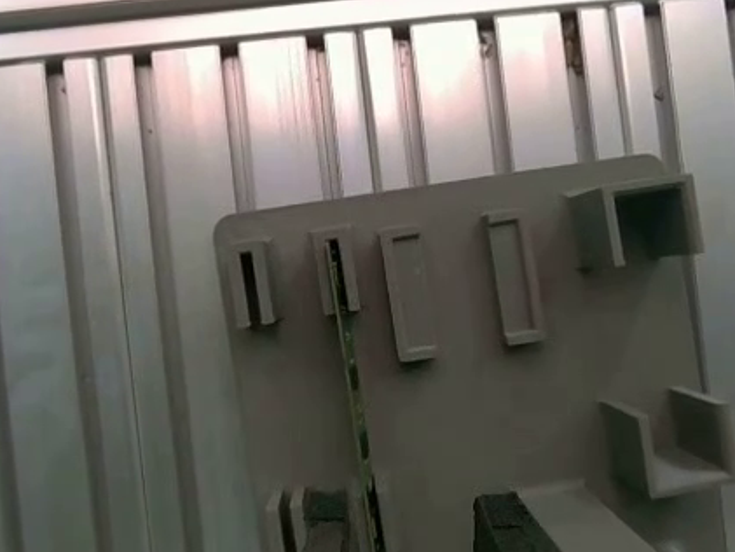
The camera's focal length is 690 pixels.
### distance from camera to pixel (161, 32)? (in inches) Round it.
approx. 12 inches

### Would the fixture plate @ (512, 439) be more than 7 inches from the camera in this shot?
yes

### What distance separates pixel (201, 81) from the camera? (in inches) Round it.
approx. 12 inches

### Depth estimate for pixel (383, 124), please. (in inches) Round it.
approx. 12 inches

